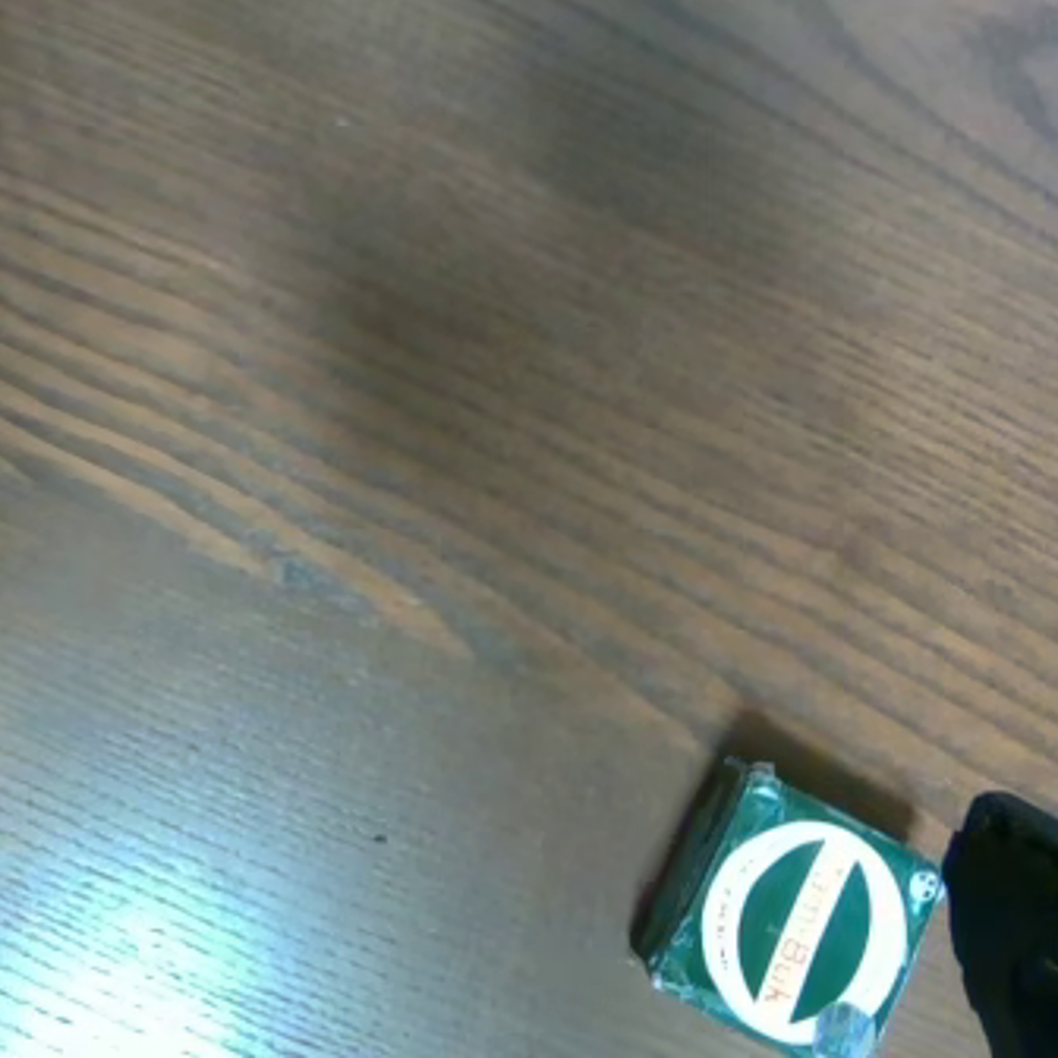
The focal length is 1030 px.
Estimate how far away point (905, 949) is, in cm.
26.9
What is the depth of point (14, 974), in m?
0.27
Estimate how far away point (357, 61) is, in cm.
31.7
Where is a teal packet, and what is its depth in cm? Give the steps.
Pixel: (795, 902)
Edges: (674, 856), (906, 976)
Apparent span = sqrt((906 - 674)^2 + (976 - 856)^2) = 261 px
True span ≈ 6.6 cm
Distance from the camera = focal length * true span / apparent span = 1030 * 6.6 / 261 = 26.0 cm
